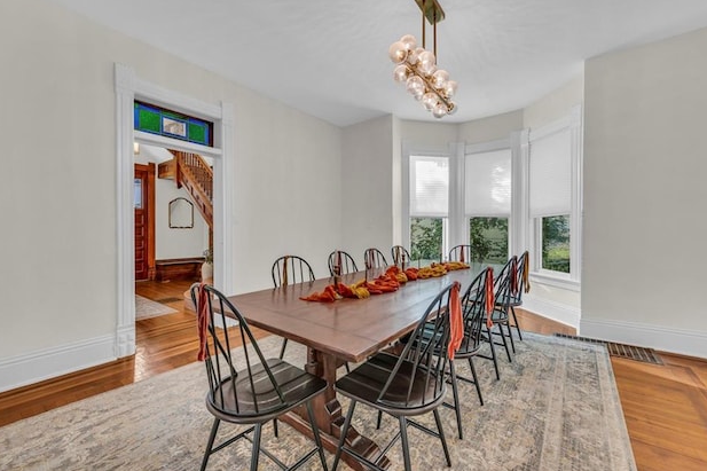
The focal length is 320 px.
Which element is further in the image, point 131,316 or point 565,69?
point 565,69

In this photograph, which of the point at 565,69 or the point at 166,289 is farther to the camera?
the point at 166,289

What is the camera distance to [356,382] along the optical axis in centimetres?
154

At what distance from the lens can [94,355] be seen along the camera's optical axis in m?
2.68

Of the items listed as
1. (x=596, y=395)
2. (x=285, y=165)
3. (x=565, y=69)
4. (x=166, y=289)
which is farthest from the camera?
(x=166, y=289)

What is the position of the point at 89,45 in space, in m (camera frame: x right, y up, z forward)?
(-2.15, 1.55, 2.61)

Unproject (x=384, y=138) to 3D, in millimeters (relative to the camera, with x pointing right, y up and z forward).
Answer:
(457, 1451, 4794)

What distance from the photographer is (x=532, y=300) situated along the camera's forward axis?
4453 mm

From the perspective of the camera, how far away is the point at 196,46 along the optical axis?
297cm

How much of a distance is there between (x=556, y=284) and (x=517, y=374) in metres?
2.04

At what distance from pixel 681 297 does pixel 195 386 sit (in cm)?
419

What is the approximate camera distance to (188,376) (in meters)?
2.51

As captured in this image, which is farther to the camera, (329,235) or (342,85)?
(329,235)

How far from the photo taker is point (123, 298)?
112 inches

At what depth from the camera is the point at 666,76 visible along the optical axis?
2.98 meters

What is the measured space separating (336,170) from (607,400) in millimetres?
4225

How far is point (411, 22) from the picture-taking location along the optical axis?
260 centimetres

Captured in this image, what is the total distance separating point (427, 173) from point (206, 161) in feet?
14.8

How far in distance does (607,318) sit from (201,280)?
7183 millimetres

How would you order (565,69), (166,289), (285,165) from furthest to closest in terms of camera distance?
1. (166,289)
2. (285,165)
3. (565,69)

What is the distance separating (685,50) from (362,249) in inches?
158

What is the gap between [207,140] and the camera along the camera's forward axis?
11.8 feet

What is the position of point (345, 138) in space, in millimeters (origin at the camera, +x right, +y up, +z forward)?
(-134, 1593, 5258)
